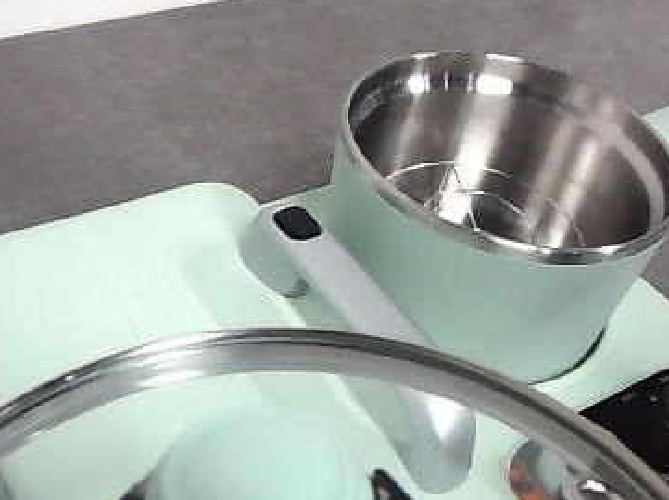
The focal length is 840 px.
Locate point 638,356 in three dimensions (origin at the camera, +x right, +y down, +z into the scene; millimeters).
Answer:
(152, 54, 438)

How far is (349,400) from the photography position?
340 millimetres

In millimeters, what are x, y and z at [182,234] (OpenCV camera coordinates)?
(-73, -8, 402)

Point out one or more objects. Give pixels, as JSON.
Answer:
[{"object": "glass lid", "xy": [100, 415]}]

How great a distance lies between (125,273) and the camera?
0.375m

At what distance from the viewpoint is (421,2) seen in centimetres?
81.5

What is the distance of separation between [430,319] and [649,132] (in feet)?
0.502

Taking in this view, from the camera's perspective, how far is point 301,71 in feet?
2.278

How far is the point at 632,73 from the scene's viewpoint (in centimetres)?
78.2

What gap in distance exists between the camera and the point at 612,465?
17.1 centimetres

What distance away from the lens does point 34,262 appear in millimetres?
370

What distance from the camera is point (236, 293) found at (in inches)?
14.87

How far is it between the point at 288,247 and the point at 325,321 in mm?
39

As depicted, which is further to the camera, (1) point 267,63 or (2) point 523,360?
(1) point 267,63

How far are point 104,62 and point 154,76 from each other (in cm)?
4.3

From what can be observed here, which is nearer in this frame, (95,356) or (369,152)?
(95,356)

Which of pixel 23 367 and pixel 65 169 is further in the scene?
pixel 65 169

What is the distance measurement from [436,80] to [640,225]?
0.128m
